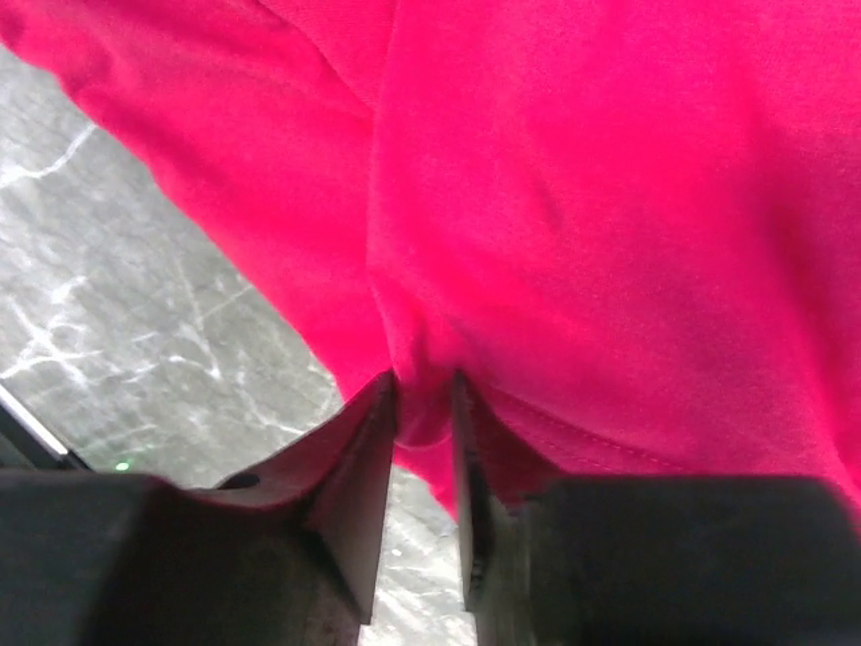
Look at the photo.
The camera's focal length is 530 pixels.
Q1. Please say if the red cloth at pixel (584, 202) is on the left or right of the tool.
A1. Right, judging by the image.

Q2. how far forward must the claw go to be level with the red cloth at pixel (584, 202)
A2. Looks like 0.4 inches.

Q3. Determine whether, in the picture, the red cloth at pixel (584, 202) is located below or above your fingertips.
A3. In the picture, the red cloth at pixel (584, 202) is above the fingertips.

